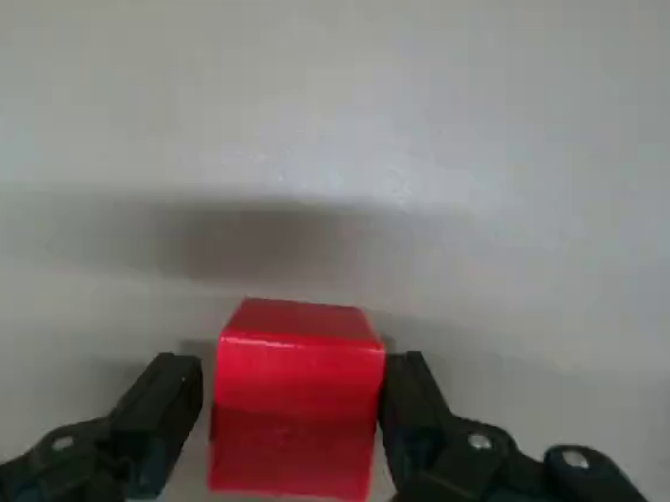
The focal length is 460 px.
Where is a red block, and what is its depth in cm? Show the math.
Pixel: (299, 365)
Endpoints: (214, 392), (376, 405)
Apparent size = sqrt((376 - 214)**2 + (405 - 392)**2) = 163 px
Physical size ~ 4.7 cm
Distance = focal length * physical size / apparent size = 460 * 4.7 / 163 = 13.3 cm
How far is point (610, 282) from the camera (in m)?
0.183
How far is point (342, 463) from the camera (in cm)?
13.2
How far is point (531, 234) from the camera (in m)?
0.181
